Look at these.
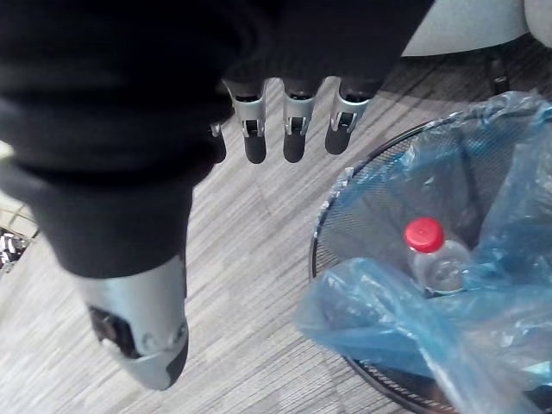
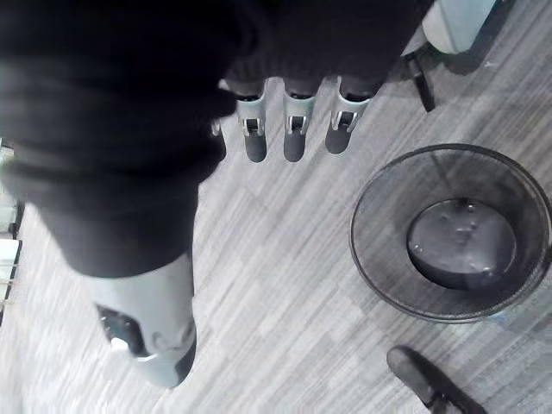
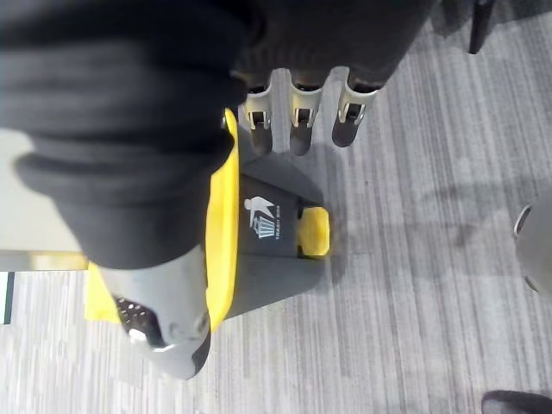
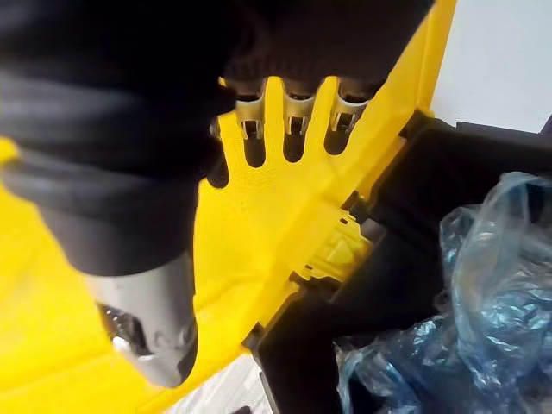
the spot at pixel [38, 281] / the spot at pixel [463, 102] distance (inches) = 19.7
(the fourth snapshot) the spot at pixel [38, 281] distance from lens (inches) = 7.4
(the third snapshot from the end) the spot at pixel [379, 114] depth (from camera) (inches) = 24.5
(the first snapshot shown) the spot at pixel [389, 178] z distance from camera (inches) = 10.0
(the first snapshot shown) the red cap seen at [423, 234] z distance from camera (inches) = 9.0
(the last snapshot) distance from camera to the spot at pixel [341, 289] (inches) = 12.8
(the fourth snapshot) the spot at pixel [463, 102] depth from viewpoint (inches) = 13.8
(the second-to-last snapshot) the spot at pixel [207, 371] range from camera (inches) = 30.8
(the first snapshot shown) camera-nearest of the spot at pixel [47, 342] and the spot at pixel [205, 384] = spot at pixel [205, 384]
